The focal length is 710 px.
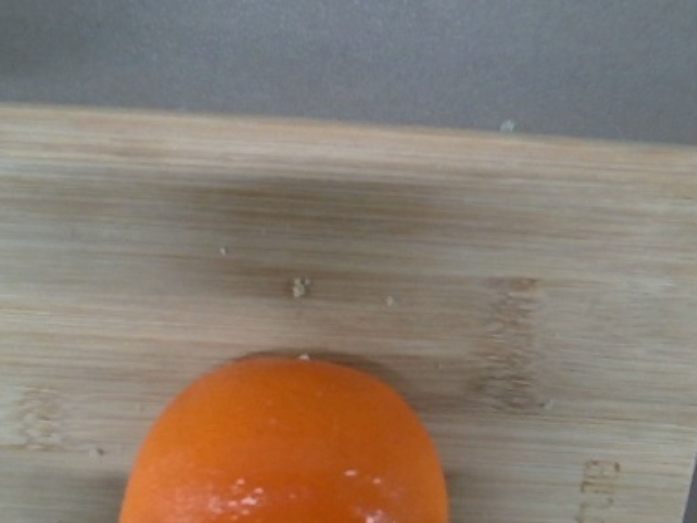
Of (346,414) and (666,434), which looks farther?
(666,434)

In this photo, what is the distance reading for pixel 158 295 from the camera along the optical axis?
17.8cm

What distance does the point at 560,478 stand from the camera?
192mm

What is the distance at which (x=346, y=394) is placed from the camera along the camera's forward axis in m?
0.155

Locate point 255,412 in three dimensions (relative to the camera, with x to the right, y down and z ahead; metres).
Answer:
(-0.020, 0.032, 0.146)

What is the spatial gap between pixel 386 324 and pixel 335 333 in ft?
0.044

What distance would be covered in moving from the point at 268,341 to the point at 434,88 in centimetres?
7.7

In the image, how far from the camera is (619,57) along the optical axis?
0.598 ft

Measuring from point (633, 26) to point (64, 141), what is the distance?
0.468 ft

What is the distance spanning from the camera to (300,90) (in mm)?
181

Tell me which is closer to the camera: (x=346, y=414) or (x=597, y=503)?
(x=346, y=414)

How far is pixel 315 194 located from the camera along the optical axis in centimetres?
17.4

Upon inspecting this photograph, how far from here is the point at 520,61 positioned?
7.15 inches

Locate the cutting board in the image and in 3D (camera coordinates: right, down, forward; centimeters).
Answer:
[288,255], at (-1.5, -0.1, 17.7)

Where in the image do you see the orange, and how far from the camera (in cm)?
(282, 518), 13.5 cm

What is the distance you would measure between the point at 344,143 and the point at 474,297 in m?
0.050

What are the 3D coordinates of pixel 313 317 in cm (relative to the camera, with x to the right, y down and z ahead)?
(-0.9, 1.4, 18.0)

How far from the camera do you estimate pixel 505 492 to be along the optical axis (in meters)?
0.193
